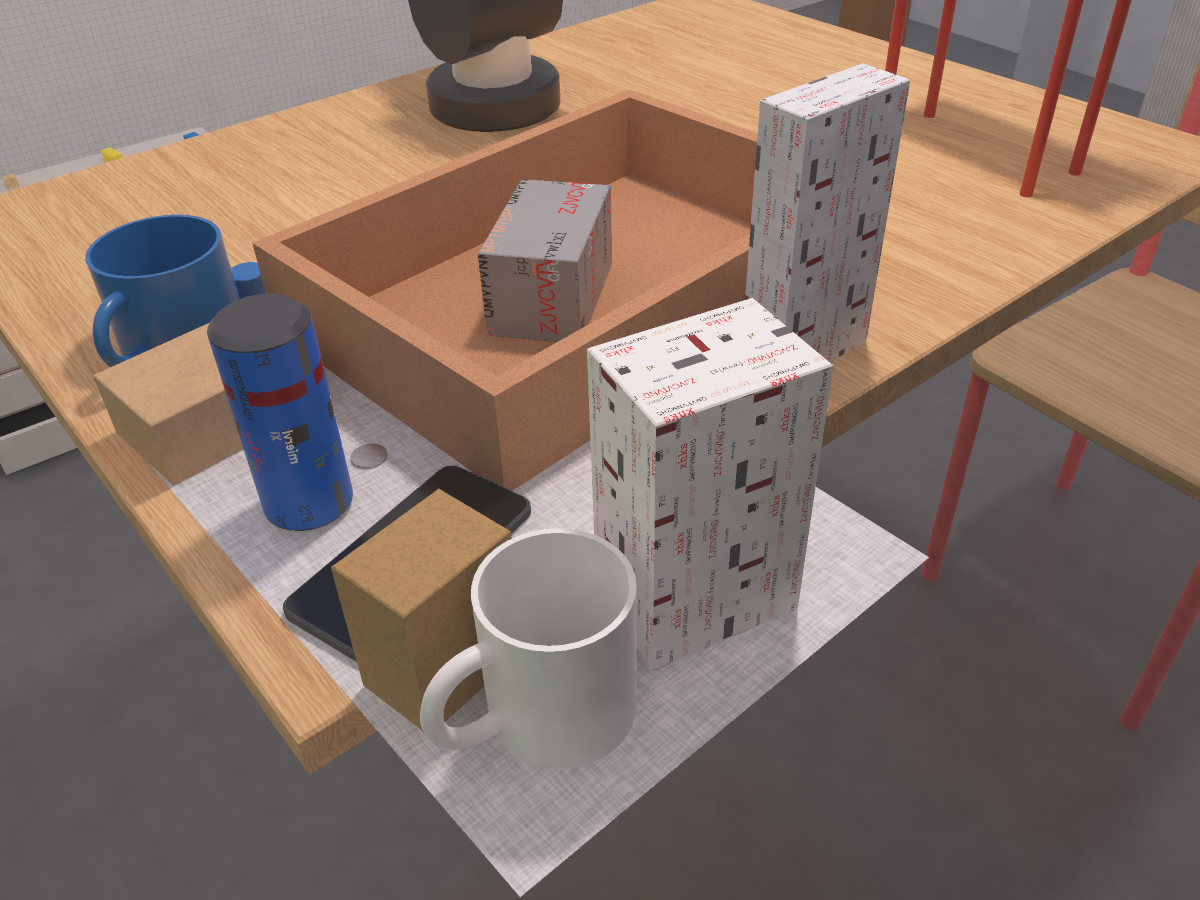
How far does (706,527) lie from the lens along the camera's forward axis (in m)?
0.48

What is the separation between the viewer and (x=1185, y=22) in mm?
2799

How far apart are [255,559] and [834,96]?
0.43 metres

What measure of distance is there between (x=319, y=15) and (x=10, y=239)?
7.973 feet

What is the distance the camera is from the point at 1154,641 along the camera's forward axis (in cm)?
167.2

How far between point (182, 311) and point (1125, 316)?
1.38m

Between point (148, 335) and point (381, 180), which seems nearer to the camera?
point (148, 335)

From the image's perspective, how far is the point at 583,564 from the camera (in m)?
0.49

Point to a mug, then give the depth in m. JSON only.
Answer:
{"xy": [541, 683], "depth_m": 0.443}

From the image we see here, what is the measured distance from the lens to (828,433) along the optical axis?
0.70m

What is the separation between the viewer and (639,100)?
906mm

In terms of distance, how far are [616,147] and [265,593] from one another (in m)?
0.54

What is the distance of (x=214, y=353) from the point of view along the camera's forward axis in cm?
53.6

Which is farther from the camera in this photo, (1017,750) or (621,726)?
(1017,750)

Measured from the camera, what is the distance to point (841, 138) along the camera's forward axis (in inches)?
23.99

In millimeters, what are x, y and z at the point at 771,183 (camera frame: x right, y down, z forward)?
(103, -161, 625)

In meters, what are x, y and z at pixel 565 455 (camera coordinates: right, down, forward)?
(-0.022, 0.003, 0.655)

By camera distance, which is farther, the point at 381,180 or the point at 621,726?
the point at 381,180
